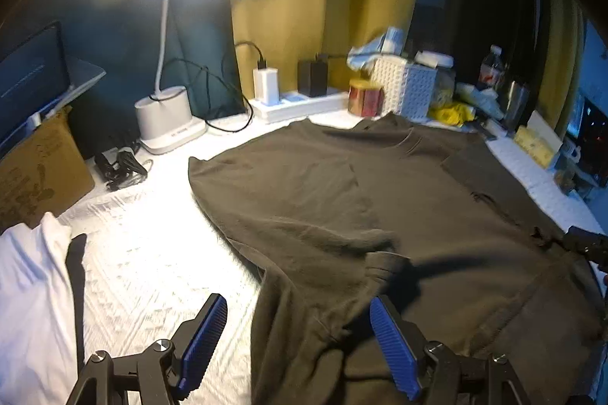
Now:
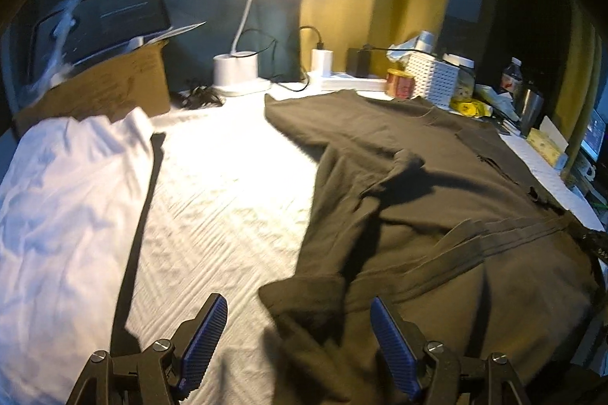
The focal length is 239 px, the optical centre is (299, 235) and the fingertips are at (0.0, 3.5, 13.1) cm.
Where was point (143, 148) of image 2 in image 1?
[60, 277]
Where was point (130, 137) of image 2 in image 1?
[47, 259]
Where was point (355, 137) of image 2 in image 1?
[311, 216]
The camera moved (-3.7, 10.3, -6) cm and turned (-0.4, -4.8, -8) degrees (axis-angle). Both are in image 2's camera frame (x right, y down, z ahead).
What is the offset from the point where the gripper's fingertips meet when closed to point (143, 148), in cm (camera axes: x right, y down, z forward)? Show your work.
Match in image 1: (60, 277)
Lens distortion: too large to triangulate
Depth by eye: about 20.8 cm
Right of the camera: about -17.1 cm
Down from the camera: about -9.5 cm
Offset = (right, down, depth) - fingertips = (-17.1, -9.5, 20.8) - (0.0, 3.5, 13.1) = (-17.1, -13.0, 7.7) cm
Between the fingers? no
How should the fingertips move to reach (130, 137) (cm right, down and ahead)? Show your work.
Match in image 1: (47, 259)
Lens distortion: too large to triangulate
Depth by eye: about 20.9 cm
Right of the camera: about -19.7 cm
Down from the camera: about -11.5 cm
Offset = (right, down, depth) - fingertips = (-19.7, -11.5, 20.9) - (0.0, 3.5, 13.1) = (-19.7, -15.0, 7.8) cm
Between the fingers? no
